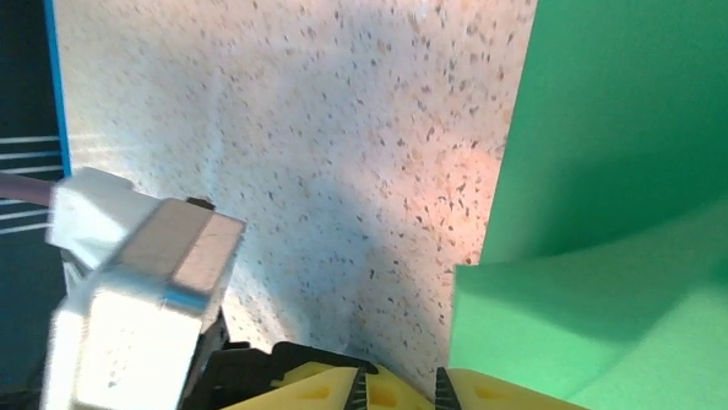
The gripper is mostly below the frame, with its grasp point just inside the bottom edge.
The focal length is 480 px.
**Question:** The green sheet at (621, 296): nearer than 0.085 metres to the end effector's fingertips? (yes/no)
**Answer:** Yes

